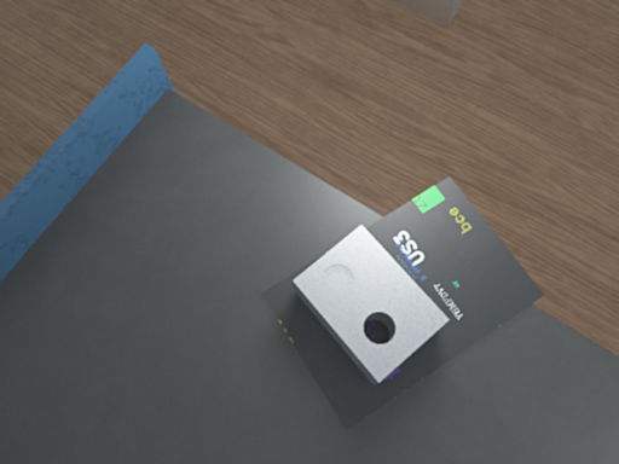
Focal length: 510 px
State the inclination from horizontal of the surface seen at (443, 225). Around 0°.
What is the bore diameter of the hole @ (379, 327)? Around 4.9 cm.
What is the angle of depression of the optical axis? Around 71°.
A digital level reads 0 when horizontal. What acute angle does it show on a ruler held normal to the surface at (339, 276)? Around 90°.
